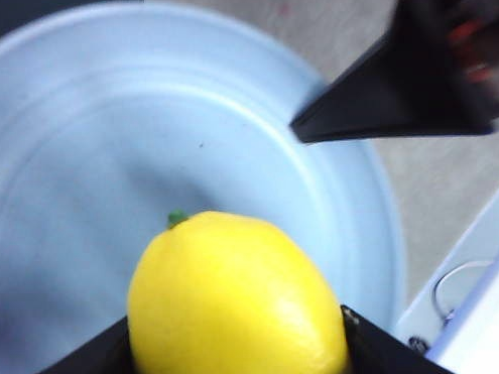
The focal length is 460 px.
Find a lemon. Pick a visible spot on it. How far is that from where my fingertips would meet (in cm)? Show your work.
Where the fingertips would meet: at (242, 322), depth ≈ 13.3 cm
Lemon: at (238, 344), depth ≈ 11.0 cm
Ahead = object depth − fingertip depth = 11.0 − 13.3 = -2.3 cm
Right of the fingertips ≈ -0.1 cm
Down from the fingertips ≈ 0.1 cm
Distance = √(ahead² + right² + down²) = √((-2.3)² + (-0.1)² + 0.1²) = 2.3 cm
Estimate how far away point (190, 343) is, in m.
0.113
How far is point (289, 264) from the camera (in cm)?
12.3
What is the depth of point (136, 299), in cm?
12.7
